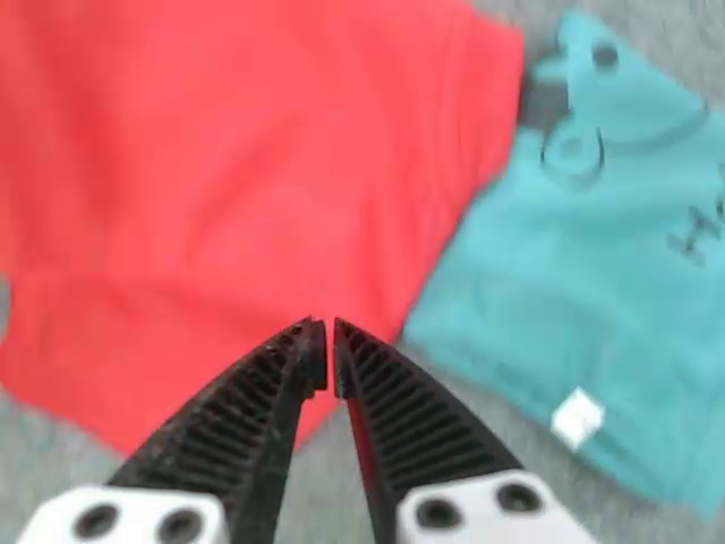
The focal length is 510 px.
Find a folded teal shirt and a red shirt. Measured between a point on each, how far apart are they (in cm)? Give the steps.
Folded teal shirt: at (589, 307), depth ≈ 20.3 cm
Red shirt: at (227, 171), depth ≈ 19.3 cm
Difference in the image plane ≈ 14.9 cm
Depth difference = 20.3 - 19.3 = 1.0 cm
Straight-line distance = √(difference in the image plane² + depth difference²) = √(14.9² + 1.0²) = 14.9 cm
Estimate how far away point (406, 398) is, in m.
0.104
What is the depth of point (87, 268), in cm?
19.1
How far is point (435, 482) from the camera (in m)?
0.082
